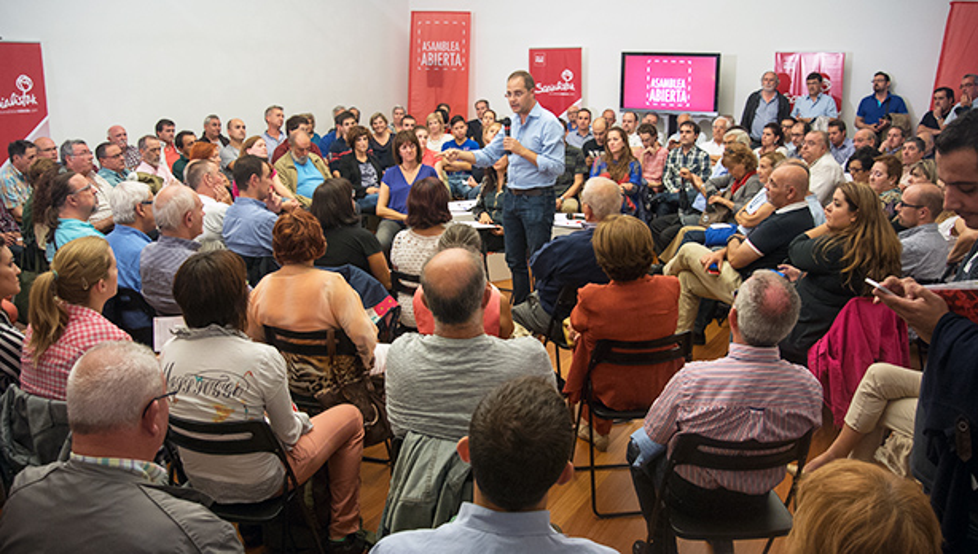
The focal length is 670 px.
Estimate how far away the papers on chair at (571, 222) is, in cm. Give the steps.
Edge pixels: (553, 221), (584, 221)
True span: about 25.4 cm
Span in pixels = 584 - 553 = 31 px
Distance = focal length * true span / span in pixels = 670 * 25.4 / 31 = 549.0 cm
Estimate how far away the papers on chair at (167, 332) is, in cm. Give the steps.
Edge pixels: (158, 316), (158, 353)
True span: about 15.4 cm
Span in pixels = 353 - 316 = 37 px
Distance = focal length * true span / span in pixels = 670 * 15.4 / 37 = 278.9 cm
